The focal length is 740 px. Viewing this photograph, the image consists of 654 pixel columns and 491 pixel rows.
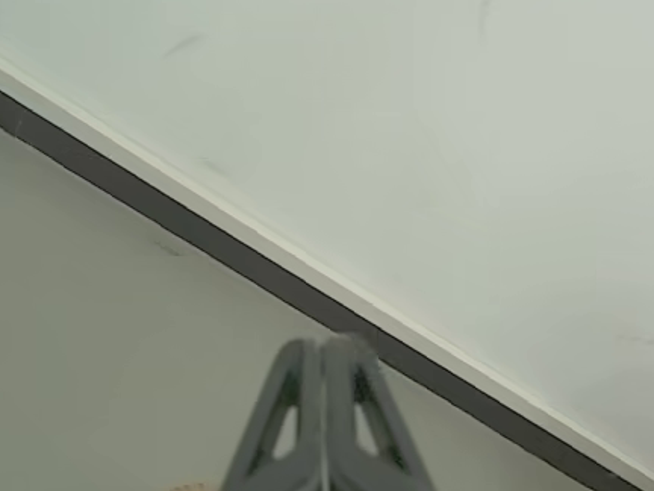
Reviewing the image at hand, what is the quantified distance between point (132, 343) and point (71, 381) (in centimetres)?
7.6

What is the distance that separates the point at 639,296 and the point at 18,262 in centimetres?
61.6

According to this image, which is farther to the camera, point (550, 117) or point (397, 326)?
point (397, 326)

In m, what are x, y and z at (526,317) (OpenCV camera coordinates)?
(0.218, 0.080, 0.810)

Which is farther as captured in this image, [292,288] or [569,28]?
[292,288]

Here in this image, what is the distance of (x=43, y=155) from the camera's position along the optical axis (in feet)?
2.522

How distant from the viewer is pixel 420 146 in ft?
2.352

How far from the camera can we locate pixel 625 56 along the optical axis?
0.646m

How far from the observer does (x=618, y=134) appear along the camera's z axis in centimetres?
68.4

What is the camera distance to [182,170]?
0.764 m

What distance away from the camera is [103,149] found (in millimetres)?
750

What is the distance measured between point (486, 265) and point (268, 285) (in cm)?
23.8

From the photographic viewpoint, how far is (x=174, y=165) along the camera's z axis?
0.763m

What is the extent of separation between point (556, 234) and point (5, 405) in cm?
53.4

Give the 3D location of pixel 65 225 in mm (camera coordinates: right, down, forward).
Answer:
(-258, -20, 725)

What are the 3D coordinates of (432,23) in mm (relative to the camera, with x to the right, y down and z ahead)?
(90, -190, 652)

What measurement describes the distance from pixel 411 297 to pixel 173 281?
25.9cm

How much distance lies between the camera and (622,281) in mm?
768

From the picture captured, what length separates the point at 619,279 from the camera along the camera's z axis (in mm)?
767

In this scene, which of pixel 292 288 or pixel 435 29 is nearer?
pixel 435 29

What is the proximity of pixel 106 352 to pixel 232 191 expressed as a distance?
0.216m
